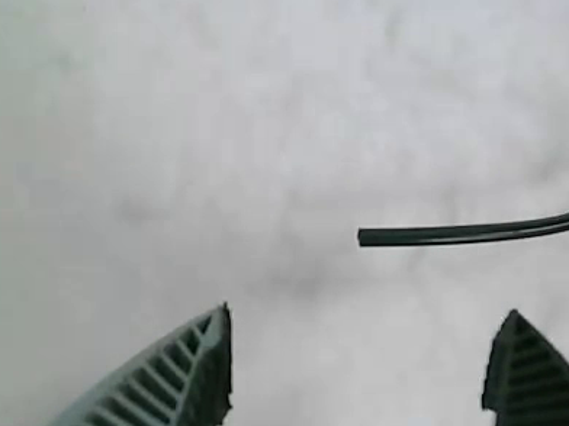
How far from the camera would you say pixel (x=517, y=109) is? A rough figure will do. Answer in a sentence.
The range from the camera to pixel (x=517, y=109) is 7 in.
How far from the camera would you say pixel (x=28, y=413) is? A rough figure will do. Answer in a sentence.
The range from the camera to pixel (x=28, y=413) is 6 in.
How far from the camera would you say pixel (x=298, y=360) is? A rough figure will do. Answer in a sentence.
The range from the camera to pixel (x=298, y=360) is 6 in.
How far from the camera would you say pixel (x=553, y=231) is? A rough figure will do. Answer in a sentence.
The range from the camera to pixel (x=553, y=231) is 6 in.
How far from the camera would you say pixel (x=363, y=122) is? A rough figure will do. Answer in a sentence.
The range from the camera to pixel (x=363, y=122) is 7 in.
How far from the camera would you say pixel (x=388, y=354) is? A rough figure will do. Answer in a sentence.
The range from the camera to pixel (x=388, y=354) is 6 in.
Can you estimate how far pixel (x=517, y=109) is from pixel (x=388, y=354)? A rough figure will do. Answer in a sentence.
The distance from pixel (x=388, y=354) to pixel (x=517, y=109) is 3 in.
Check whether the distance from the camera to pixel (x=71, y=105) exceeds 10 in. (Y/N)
N
